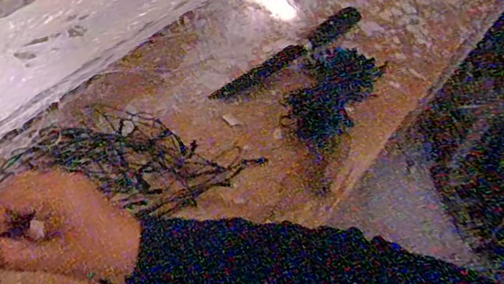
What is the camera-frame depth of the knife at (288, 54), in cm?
59.3
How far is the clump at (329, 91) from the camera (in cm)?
53.5
